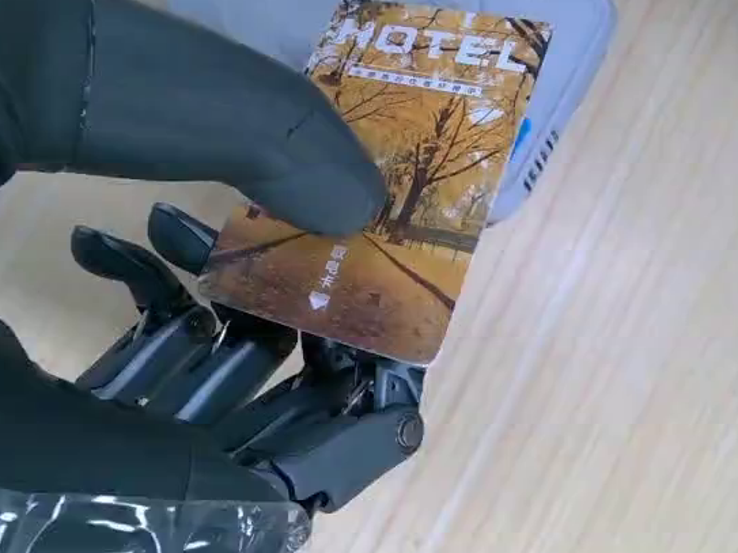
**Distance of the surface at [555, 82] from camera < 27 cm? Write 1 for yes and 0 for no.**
1

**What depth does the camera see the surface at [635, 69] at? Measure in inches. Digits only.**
7.8

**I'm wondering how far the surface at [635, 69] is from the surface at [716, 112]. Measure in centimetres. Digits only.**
3.4

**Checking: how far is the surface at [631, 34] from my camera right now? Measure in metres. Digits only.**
0.201

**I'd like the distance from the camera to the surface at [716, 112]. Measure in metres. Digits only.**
0.203

